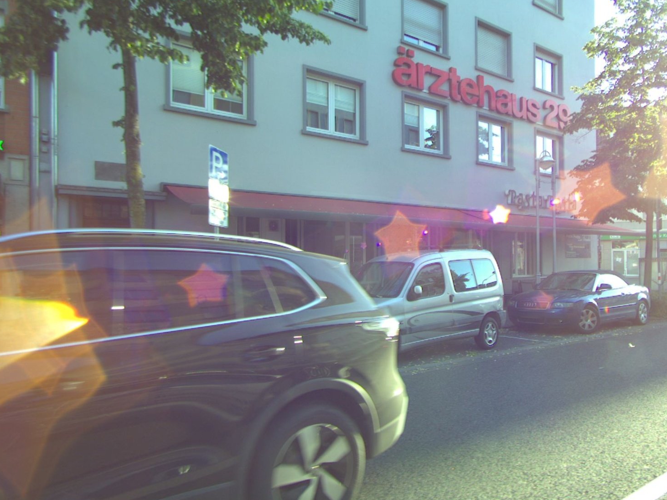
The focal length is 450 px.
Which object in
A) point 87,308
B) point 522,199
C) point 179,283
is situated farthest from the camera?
point 522,199

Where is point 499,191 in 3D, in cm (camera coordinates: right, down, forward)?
(583, -198, 1586)

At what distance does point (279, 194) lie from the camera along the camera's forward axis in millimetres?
10207

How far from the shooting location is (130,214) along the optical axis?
5767 millimetres

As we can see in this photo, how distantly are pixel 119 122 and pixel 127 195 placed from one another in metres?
0.94

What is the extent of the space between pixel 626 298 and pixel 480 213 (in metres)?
4.56

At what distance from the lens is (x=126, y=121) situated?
19.0 ft

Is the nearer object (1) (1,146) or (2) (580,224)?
(1) (1,146)

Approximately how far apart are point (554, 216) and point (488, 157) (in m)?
3.48

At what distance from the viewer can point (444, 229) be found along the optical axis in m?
14.2

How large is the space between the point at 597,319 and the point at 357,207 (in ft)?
22.0

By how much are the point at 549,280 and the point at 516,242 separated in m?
9.19

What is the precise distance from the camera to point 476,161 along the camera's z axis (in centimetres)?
1512

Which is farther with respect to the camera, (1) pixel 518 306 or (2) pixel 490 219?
(2) pixel 490 219

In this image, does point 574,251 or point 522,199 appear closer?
point 522,199

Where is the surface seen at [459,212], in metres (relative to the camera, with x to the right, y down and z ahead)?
(3.71, -1.07, 13.28)

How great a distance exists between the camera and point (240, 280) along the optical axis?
3845mm

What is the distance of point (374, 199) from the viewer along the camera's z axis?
12354 mm

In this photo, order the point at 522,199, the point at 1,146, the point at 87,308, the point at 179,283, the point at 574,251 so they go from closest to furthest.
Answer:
the point at 179,283 < the point at 87,308 < the point at 1,146 < the point at 522,199 < the point at 574,251

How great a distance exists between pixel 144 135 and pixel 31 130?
1.96m

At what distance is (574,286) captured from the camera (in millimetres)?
10291

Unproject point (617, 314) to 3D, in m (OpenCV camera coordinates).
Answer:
(6.73, 1.47, 10.74)

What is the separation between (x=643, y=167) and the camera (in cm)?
1456
